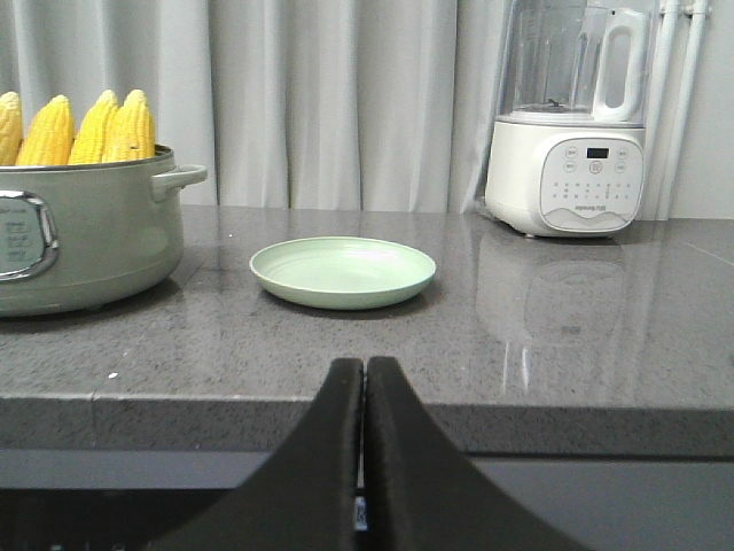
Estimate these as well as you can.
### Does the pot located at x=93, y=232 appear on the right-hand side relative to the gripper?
No

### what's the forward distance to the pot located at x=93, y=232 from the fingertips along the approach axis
0.359 metres

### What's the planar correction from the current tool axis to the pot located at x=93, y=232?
Left by 0.227 metres; down by 0.082 metres

